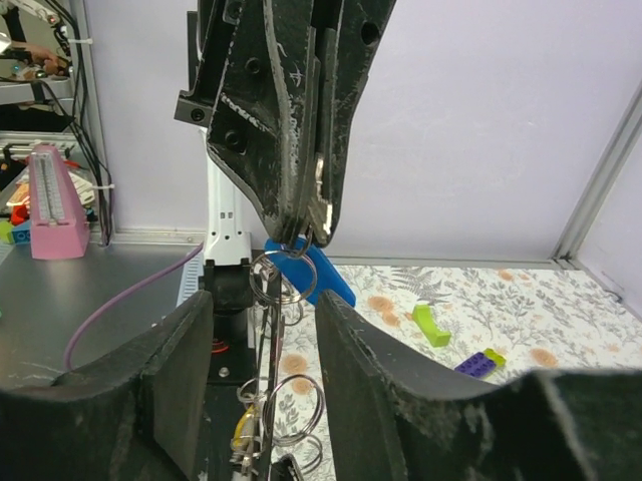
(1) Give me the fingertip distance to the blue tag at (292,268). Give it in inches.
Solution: 0.6 inches
